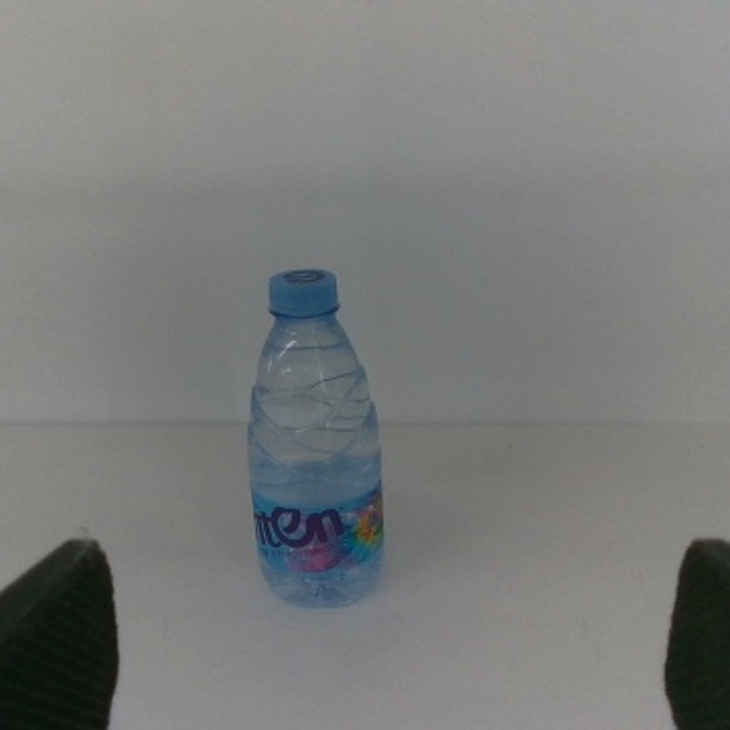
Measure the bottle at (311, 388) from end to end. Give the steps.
Real span ≈ 16.5 cm
Endpoints: (307, 270), (319, 604)
Span in the image = √((319 − 307)² + (604 − 270)²) = 334 px
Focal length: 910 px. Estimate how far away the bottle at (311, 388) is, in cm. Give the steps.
Distance from the camera = focal length × real span / span in the image = 910 × 16.5 / 334 = 45.0 cm
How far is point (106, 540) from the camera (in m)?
0.527
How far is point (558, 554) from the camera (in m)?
0.494
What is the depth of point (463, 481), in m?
0.575
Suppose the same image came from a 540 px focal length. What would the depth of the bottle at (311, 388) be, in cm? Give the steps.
Distance from the camera = focal length × real span / span in the image = 540 × 16.5 / 334 = 26.7 cm
